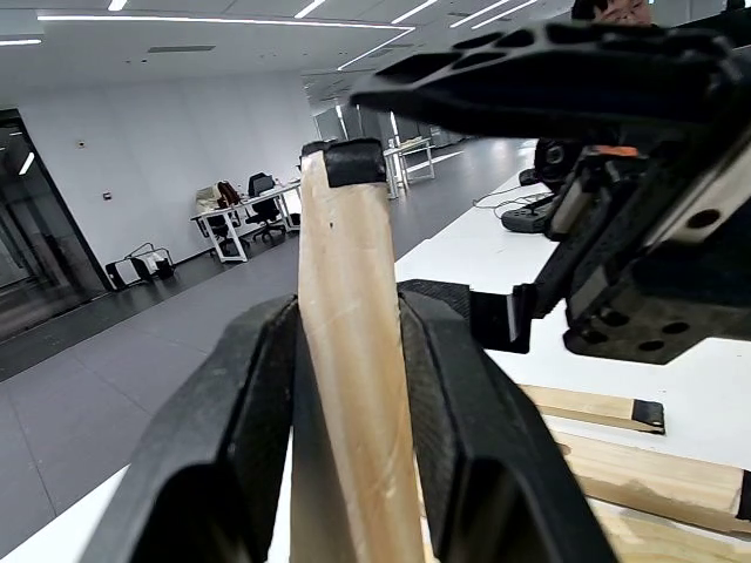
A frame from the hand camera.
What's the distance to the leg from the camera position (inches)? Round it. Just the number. 4
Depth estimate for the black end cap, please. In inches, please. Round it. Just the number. 4
